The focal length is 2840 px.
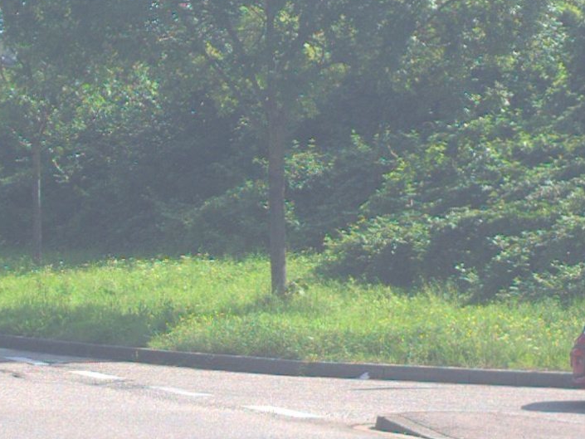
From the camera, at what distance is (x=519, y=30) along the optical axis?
36.0 meters

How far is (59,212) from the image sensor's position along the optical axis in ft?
167

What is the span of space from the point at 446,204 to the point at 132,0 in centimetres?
672

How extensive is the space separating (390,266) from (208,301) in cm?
269

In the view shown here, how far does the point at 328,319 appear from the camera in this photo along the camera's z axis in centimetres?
3028

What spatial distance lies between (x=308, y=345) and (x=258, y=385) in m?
3.58

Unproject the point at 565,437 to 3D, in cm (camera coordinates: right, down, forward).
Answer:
(189, 150, 1975)

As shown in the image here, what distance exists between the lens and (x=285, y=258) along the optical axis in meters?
44.6

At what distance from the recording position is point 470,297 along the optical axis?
35.0 metres

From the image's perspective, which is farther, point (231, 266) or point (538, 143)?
point (231, 266)

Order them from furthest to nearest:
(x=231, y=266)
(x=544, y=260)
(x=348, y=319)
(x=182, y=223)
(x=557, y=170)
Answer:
1. (x=182, y=223)
2. (x=231, y=266)
3. (x=557, y=170)
4. (x=544, y=260)
5. (x=348, y=319)

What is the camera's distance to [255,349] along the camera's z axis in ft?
99.6

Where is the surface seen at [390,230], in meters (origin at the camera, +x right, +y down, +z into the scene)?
(1.34, 0.15, 38.92)

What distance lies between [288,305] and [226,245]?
1216cm

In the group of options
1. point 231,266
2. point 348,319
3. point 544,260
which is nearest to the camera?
point 348,319

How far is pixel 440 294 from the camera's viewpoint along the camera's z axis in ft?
118

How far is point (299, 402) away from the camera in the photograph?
932 inches

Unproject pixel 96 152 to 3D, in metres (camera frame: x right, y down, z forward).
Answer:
(-4.00, -1.36, 57.86)

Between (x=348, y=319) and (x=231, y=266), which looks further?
(x=231, y=266)

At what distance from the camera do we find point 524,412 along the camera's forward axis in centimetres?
2315

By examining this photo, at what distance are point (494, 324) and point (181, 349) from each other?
13.4 ft

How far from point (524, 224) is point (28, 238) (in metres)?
24.0
